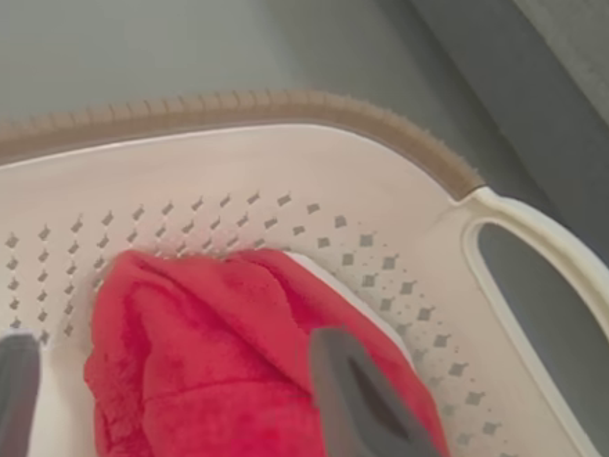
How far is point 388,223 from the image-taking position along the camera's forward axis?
0.268 m

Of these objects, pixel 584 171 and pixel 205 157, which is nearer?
pixel 205 157

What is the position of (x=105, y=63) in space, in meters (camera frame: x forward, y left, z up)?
(0.452, 0.132, 0.111)

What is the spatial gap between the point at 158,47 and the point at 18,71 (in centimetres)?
10.0

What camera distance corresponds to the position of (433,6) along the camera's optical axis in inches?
15.83

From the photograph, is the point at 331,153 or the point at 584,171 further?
the point at 584,171

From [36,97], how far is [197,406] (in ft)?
0.867

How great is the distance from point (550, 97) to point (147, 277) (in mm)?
216

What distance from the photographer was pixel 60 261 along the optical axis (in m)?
0.272

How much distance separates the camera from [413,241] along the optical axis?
0.864ft

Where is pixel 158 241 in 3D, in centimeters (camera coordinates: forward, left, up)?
(29.2, 6.3, -0.5)

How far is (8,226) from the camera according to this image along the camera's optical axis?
0.251m

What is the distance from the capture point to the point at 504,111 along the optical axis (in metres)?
0.380

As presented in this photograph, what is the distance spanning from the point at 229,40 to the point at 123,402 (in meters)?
0.316

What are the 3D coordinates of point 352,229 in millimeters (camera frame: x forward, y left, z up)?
(277, -19, -1)

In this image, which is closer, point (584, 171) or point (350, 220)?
point (350, 220)

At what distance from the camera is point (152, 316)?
263mm

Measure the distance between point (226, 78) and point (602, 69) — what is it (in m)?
0.235

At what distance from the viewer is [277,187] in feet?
0.921

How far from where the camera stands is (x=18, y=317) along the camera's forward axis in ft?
0.900

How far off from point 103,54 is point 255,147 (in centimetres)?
23.4
